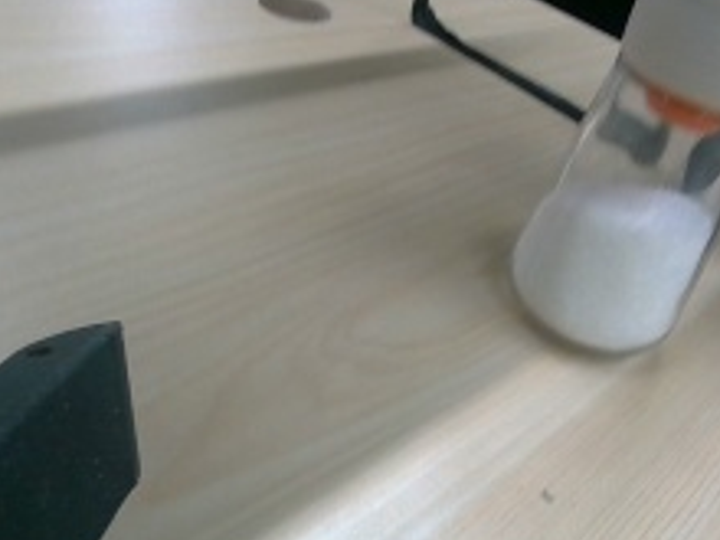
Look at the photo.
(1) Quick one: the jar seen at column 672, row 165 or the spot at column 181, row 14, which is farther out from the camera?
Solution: The spot at column 181, row 14.
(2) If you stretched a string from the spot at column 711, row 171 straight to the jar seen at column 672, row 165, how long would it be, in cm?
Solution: 1.1 cm.
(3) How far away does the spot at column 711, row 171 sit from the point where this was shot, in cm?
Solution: 19.6 cm.
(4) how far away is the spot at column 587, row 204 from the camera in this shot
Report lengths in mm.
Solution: 211 mm.
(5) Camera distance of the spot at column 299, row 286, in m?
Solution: 0.224 m.
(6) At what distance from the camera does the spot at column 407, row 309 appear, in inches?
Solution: 8.9 in.
